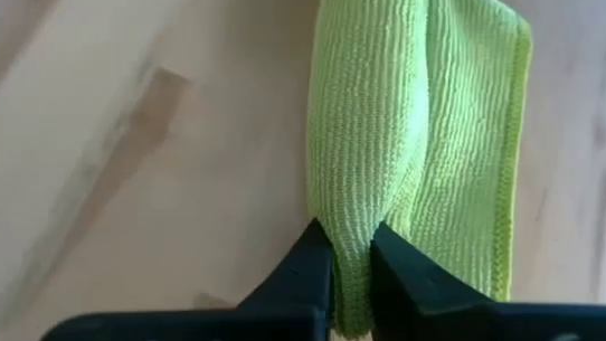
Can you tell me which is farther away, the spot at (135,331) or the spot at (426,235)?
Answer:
The spot at (426,235).
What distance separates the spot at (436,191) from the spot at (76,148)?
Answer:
10.6 cm.
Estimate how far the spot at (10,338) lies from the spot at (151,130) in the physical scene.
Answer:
6.3 cm.
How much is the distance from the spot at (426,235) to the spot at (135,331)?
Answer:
9.0 cm.
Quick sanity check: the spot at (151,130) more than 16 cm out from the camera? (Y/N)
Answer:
N.
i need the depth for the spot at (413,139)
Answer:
10.6 cm.
